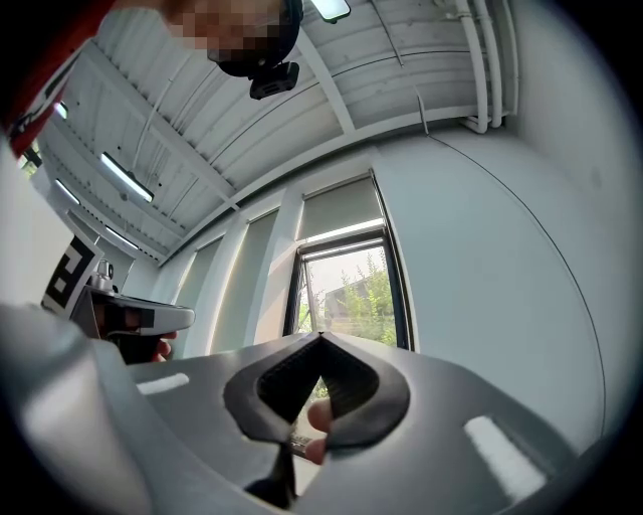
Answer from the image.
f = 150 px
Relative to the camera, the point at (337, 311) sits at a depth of 1.16 m.
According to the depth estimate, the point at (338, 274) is 1.22 m from the camera.
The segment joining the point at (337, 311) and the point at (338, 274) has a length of 0.30 m.
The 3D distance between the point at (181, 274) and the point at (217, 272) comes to 2.08 m.
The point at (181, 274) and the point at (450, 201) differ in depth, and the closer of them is the point at (450, 201).
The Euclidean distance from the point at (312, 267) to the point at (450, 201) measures 1.09 m.
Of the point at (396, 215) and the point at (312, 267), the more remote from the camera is the point at (312, 267).
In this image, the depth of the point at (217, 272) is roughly 1.46 m.
